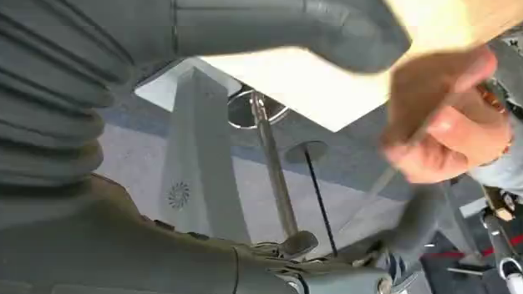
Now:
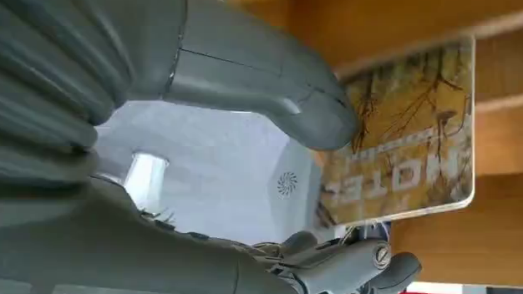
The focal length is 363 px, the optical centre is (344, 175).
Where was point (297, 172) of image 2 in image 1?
[185, 180]
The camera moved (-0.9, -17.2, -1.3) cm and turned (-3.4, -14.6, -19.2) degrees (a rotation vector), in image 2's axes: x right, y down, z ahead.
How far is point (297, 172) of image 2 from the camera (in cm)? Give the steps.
In image 1: (185, 180)
Lens distortion: small
Without the rotation = (185, 180) rotated by (3.4, 14.6, 19.2) degrees = (294, 125)
Parallax in y = 125 - 172 = -47 px
Pixels from centre = 125 - 175 = -50 px
Depth = (focal length * move down - pixels from centre * move ahead) / parallax = (363 * (-17.2) - (-50) * (-1.3)) / (-47) = (-6243.6 - 65) / (-47) = -6308.6 / (-47) = 134.2 cm
